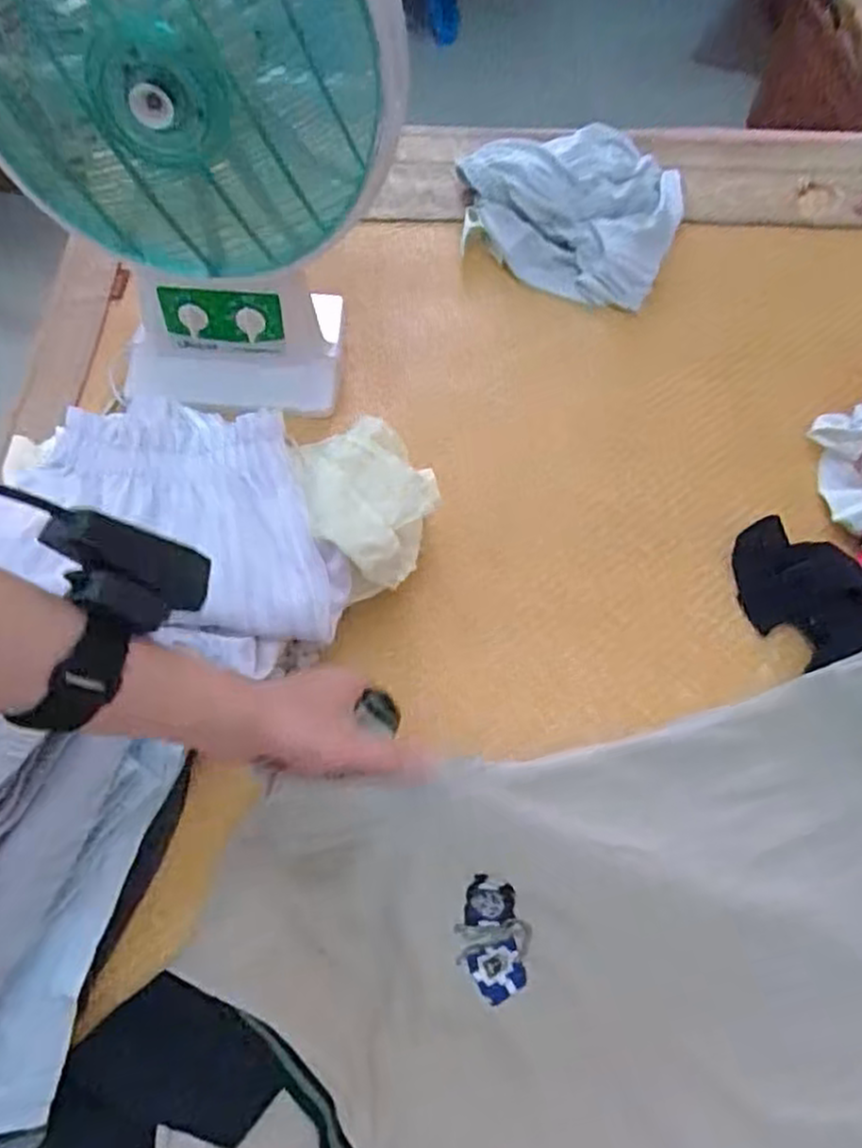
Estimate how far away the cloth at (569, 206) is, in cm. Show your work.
Edges: (463, 217), (683, 217)
True size ≈ 23.2 cm
Size in pixels = 683 - 463 = 220 px
Focal length ≈ 750 px
Distance from the camera = focal length * true size / size in pixels = 750 * 23.2 / 220 = 79.1 cm
